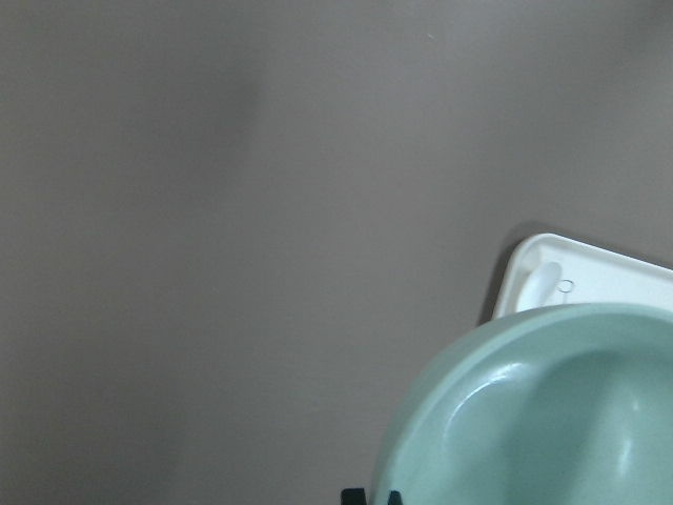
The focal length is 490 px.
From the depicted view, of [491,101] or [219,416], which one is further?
[491,101]

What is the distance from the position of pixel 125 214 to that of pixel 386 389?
0.24m

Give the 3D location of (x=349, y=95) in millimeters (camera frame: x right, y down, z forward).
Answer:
(9, -113, 347)

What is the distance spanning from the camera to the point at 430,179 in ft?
1.26

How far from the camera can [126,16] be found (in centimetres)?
28.7

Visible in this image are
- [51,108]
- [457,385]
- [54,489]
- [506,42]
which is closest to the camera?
[457,385]

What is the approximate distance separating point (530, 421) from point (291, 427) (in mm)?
214

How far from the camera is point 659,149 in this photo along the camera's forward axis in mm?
474

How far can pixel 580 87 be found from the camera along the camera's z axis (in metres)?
0.42

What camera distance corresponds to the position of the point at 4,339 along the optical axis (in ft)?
0.95

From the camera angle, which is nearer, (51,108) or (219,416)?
(51,108)

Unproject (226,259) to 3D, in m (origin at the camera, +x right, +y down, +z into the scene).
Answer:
(-0.075, 0.003, 0.333)

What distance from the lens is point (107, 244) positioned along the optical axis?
30.3cm

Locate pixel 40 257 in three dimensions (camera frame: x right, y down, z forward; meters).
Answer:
(-0.177, 0.002, 0.291)

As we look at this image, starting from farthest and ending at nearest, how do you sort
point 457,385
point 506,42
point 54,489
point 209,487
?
point 506,42, point 209,487, point 54,489, point 457,385

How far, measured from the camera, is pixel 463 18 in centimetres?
37.1

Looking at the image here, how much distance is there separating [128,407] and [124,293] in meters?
0.08

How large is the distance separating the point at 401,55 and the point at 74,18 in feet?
0.70

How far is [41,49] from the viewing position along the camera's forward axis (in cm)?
27.3

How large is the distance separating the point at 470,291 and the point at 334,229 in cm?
13.7

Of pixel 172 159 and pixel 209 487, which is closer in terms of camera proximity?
pixel 172 159

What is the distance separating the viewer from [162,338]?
1.067ft

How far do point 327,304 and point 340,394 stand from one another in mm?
75
